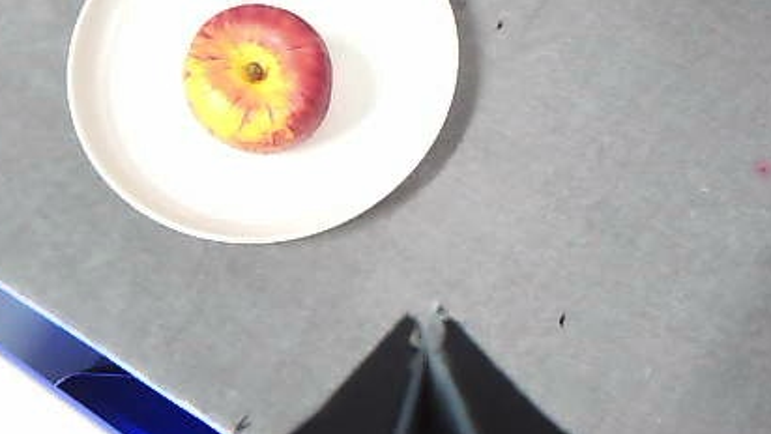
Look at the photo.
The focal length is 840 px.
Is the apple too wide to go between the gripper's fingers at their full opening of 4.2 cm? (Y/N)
Y

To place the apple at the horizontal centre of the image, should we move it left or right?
Right

